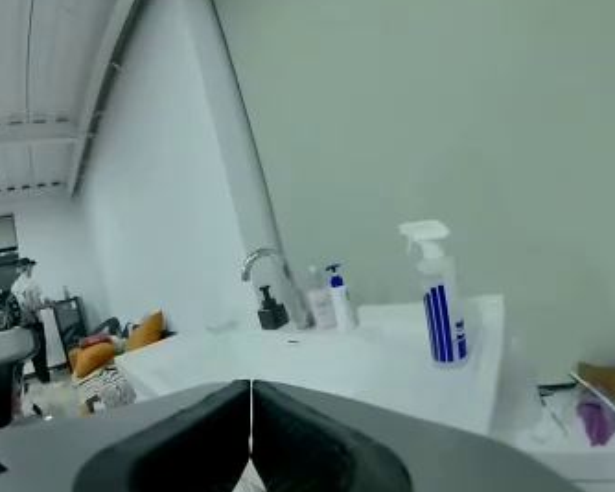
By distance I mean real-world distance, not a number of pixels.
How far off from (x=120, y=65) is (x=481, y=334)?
2.557 m

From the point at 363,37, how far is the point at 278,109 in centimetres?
40.7

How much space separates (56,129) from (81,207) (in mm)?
1642

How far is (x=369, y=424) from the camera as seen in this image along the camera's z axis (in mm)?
78

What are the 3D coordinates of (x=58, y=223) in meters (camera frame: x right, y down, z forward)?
(-3.686, -0.343, 3.131)

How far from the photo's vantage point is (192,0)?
1.034 m

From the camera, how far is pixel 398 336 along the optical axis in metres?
0.609

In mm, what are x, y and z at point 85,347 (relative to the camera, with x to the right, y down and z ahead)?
(-1808, 864, 1778)

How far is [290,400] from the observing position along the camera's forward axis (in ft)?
0.300

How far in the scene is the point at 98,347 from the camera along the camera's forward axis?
5.820 ft

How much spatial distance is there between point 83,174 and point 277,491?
13.771 feet

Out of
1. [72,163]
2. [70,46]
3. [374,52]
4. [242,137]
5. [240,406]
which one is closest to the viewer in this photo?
[240,406]

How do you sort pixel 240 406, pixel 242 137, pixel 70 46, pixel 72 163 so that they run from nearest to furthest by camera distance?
pixel 240 406
pixel 242 137
pixel 70 46
pixel 72 163

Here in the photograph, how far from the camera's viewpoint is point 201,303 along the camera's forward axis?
4.268 ft

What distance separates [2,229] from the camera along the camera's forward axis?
261.5 cm

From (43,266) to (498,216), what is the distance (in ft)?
15.795

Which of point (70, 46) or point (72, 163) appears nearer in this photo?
point (70, 46)

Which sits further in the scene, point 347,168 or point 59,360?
point 59,360

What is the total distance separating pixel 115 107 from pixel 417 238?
94.89 inches

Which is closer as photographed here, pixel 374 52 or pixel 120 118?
pixel 374 52

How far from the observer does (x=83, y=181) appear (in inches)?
115.38

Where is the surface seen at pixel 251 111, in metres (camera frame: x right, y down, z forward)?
(-0.227, -0.581, 1.107)

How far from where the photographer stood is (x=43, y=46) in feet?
3.922
